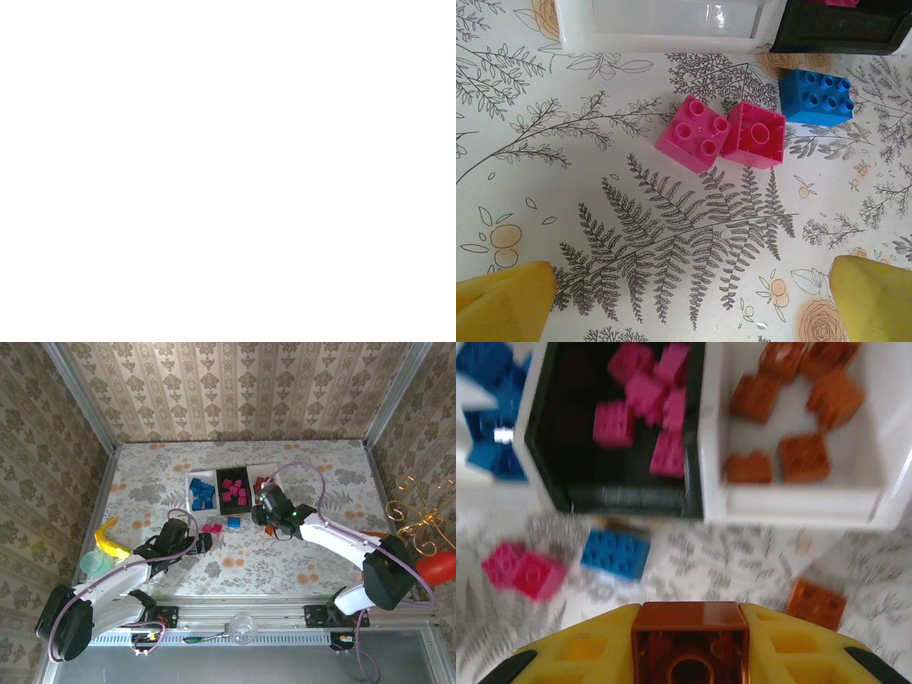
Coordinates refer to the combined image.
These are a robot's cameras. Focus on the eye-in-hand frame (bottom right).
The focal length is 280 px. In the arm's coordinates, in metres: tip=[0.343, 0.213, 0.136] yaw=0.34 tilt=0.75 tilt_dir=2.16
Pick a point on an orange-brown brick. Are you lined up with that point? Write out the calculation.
Orange-brown brick: pixel (690, 631)
Spot straight below the gripper: (689, 618)
Error right in the image ≈ 0.004 m
Error up in the image ≈ -0.001 m
Image right, in the arm's axes = (cos(yaw), sin(yaw)) = (cos(0.34), sin(0.34)) = (0.943, 0.333)
Image up, in the arm's axes = (-sin(yaw), cos(yaw)) = (-0.333, 0.943)
Move = error right · image right + error up · image up = 0.004 · (0.943, 0.333) + (-0.001) · (-0.333, 0.943) = (0.004, 0.000) m
Goal = tip + move = (0.343, 0.213) + (0.004, 0.000) = (0.347, 0.213) m
Length of the move = √(0.004² + 0.000²) = 0.004 m
Lined up (within 0.02 m)? 0.004 < 0.02, so yes
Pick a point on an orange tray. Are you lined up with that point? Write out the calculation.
Orange tray: pixel (791, 500)
Spot straight below the gripper: (689, 618)
Error right in the image ≈ 0.050 m
Error up in the image ≈ 0.064 m
Image right, in the arm's axes = (cos(yaw), sin(yaw)) = (cos(0.34), sin(0.34)) = (0.943, 0.333)
Image up, in the arm's axes = (-sin(yaw), cos(yaw)) = (-0.333, 0.943)
Move = error right · image right + error up · image up = 0.050 · (0.943, 0.333) + 0.064 · (-0.333, 0.943) = (0.026, 0.077) m
Goal = tip + move = (0.343, 0.213) + (0.026, 0.077) = (0.369, 0.290) m
Length of the move = √(0.026² + 0.077²) = 0.081 m
Lined up (within 0.02 m)? 0.081 ≥ 0.02, so no
